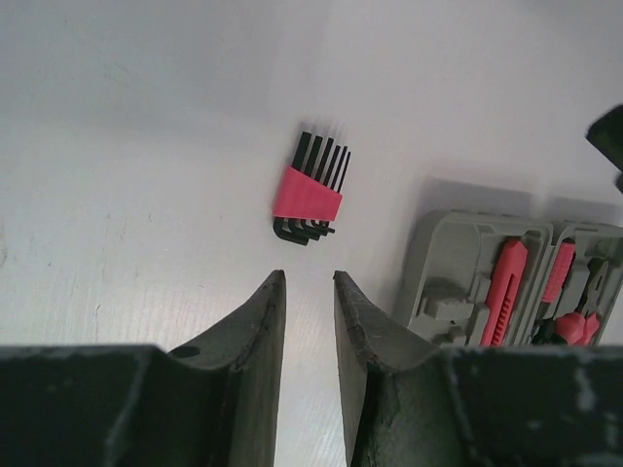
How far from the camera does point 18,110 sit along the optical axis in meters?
0.156

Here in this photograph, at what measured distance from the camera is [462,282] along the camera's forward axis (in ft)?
0.957

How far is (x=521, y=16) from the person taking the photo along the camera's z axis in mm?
244

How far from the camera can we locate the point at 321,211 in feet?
0.709

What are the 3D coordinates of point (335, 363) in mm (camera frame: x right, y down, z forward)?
(15, 93, 271)

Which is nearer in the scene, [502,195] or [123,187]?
[123,187]

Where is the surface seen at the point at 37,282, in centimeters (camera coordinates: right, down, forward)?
(-13.2, 2.3, 17.8)

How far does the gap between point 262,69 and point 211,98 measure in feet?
0.098

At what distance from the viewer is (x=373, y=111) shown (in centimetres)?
22.2

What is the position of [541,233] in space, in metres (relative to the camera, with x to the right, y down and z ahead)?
(0.174, -0.001, 0.288)

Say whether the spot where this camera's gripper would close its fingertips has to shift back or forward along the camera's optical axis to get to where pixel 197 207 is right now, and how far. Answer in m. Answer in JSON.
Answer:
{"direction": "forward", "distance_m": 0.049}

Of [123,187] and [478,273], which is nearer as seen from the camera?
[123,187]

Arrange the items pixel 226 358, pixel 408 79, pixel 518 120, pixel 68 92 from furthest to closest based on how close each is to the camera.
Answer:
pixel 518 120 → pixel 408 79 → pixel 68 92 → pixel 226 358

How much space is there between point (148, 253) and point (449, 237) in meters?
0.197

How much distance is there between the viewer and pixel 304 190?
0.210 meters

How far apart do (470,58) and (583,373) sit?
9.91 inches

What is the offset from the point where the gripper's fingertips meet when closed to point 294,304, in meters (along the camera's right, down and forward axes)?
(-0.010, 0.026, 0.092)

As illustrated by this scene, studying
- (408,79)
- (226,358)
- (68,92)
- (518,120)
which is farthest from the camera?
(518,120)

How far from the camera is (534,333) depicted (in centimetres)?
33.5

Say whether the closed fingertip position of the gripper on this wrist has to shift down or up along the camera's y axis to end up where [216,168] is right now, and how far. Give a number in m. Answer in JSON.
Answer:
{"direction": "up", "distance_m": 0.052}

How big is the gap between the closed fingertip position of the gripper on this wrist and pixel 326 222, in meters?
0.076

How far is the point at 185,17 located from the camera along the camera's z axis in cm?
17.0

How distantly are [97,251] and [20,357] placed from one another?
0.171 meters

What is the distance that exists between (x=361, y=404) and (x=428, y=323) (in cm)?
23.6

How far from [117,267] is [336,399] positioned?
0.183 meters

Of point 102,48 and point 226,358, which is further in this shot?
point 102,48

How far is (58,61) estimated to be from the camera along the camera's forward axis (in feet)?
0.514
